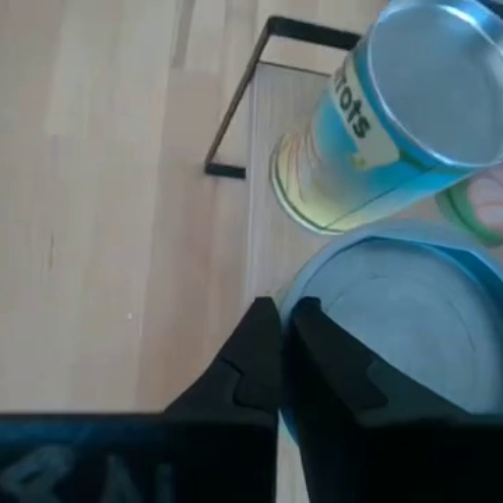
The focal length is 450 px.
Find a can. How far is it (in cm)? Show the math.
Location: (425, 111)
Edges: (361, 40), (433, 193)
Size in the image = √((433 − 361)² + (193 − 40)²) = 169 px
Physical size ≈ 6.2 cm
Distance = focal length × physical size / size in the image = 450 × 6.2 / 169 = 16.5 cm
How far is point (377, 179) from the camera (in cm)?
17.4
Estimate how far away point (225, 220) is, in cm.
38.4
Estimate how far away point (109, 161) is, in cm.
37.2
